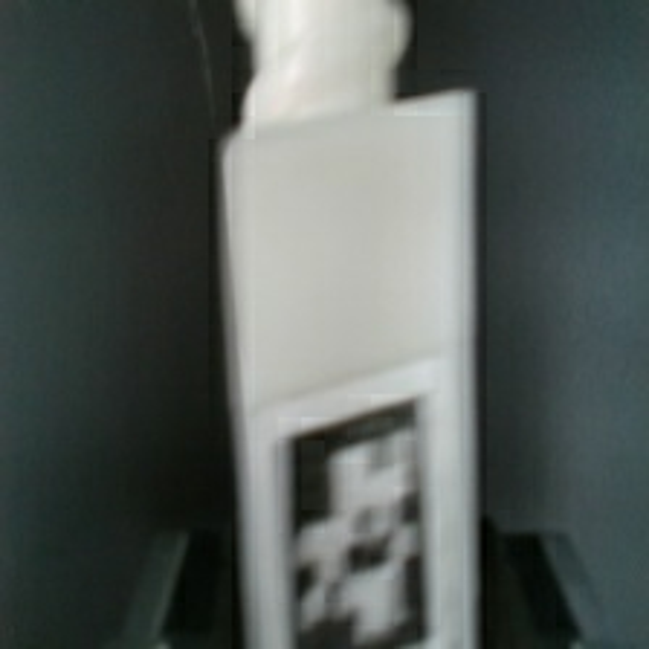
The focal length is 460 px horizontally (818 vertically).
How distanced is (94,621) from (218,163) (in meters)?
0.059

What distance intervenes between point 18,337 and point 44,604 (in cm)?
3.1

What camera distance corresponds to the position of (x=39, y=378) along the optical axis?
0.294 ft

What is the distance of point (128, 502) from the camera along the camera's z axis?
0.094 meters

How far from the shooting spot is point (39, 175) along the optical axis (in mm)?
87

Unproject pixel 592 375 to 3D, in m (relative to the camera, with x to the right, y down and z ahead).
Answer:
(0.059, 0.007, 0.104)

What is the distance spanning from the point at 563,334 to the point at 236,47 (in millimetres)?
78

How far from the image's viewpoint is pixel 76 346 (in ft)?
0.296

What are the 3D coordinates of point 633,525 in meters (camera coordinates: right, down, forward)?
(0.071, 0.027, 0.107)

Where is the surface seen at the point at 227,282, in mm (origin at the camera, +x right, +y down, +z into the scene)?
(-21, -4, 93)

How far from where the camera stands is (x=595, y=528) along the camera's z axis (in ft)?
0.349

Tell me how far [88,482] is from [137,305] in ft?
0.074

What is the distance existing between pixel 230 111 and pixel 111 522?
5.3 centimetres

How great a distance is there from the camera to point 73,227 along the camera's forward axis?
0.089 meters

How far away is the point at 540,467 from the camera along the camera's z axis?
10.4 cm

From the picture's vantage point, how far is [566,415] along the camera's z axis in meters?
0.104

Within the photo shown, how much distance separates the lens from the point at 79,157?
88 mm

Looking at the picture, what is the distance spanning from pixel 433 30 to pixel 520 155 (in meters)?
0.024
